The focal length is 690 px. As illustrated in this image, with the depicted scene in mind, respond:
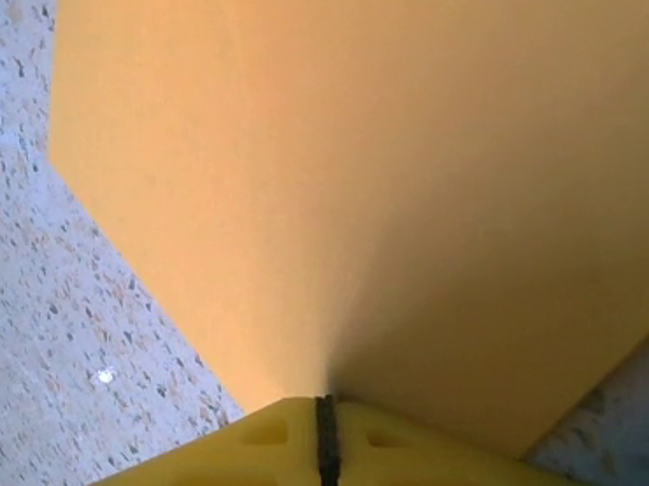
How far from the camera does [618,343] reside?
6.1cm

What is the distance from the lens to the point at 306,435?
79mm

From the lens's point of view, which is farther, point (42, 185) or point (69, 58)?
point (42, 185)

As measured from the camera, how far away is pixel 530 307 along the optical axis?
6.6 cm

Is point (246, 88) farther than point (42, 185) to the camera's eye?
No

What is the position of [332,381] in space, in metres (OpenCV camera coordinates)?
(0.001, 0.018, 0.093)

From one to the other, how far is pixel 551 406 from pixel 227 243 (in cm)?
5.1

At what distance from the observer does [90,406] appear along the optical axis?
16.9 cm

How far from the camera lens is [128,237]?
0.401ft

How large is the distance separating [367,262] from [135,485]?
3.4 centimetres

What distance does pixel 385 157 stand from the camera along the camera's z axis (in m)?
0.073

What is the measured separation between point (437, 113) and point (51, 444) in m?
0.180

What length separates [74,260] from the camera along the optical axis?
14.5cm

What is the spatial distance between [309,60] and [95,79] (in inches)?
2.05

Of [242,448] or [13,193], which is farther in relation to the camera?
[13,193]

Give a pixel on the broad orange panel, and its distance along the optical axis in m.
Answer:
(460, 69), 0.062 m

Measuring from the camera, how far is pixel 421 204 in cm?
7.1

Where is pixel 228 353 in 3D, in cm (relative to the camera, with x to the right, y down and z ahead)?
(-1.5, 1.7, 11.1)
